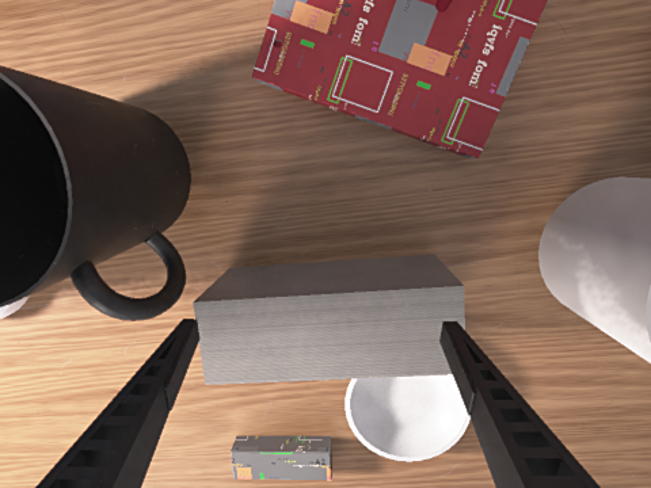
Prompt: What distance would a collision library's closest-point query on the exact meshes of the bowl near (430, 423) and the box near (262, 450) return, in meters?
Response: About 0.021 m

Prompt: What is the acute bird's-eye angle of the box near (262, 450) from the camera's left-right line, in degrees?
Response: About 3 degrees

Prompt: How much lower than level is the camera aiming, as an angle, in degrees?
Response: About 78 degrees

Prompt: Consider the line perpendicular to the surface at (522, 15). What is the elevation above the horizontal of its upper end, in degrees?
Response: About 90 degrees

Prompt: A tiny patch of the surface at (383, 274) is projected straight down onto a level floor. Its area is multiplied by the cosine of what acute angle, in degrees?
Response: About 90 degrees

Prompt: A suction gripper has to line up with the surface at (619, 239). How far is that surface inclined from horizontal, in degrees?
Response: About 90 degrees

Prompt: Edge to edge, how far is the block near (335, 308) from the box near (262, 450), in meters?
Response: About 0.075 m

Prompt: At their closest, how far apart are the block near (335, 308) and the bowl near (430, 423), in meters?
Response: About 0.008 m

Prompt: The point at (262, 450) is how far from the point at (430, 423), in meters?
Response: About 0.110 m

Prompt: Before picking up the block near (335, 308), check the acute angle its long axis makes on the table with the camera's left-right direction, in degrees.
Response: About 5 degrees

